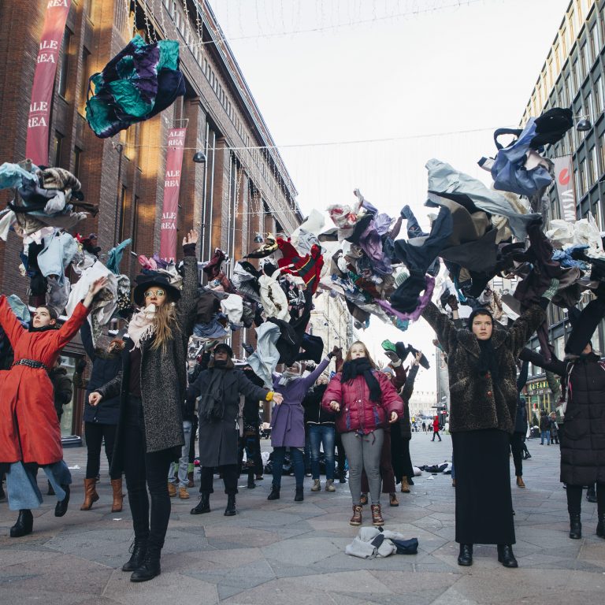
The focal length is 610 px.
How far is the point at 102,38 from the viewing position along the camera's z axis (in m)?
20.2

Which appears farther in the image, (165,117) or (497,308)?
(165,117)

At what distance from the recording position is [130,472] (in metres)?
4.17

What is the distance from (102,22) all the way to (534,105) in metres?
36.1

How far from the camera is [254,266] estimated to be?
7297 mm

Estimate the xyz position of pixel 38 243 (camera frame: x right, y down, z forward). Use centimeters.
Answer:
(-254, -57, 589)

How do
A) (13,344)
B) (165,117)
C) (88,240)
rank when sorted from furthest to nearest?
(165,117) → (88,240) → (13,344)

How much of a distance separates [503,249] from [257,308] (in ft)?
9.78

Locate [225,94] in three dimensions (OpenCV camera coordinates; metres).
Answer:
(-4.39, -11.91, 34.88)

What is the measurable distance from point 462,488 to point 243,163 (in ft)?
114

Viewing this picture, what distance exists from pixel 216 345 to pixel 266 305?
0.84 metres

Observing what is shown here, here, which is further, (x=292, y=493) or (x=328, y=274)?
(x=292, y=493)

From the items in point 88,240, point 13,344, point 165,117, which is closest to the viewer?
point 13,344

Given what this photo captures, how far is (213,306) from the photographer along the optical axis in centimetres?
500

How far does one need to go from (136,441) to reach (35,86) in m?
13.2

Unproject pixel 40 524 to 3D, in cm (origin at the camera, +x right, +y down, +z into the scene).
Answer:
(-244, 207, 568)

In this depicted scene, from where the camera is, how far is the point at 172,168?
21109 mm

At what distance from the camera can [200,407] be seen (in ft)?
22.6

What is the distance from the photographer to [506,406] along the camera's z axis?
181 inches

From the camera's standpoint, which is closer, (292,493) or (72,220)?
(72,220)

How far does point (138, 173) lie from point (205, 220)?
830 cm

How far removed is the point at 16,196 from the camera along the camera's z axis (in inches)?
224

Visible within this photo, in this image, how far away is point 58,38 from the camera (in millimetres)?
15203
